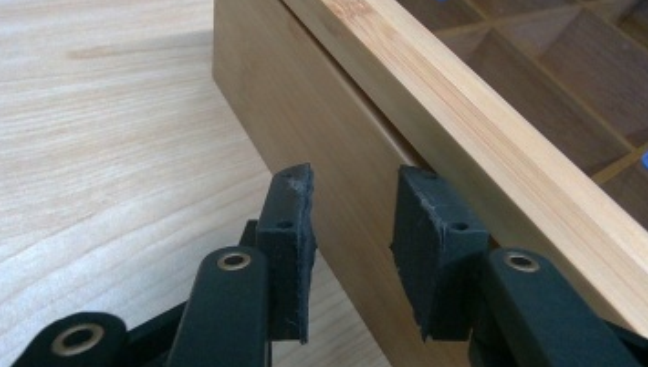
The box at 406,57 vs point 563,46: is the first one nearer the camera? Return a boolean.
True
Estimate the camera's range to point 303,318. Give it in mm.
80
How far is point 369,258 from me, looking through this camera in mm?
135
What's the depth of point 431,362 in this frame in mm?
109
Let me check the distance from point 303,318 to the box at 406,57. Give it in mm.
62
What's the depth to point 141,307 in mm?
137
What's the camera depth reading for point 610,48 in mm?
189
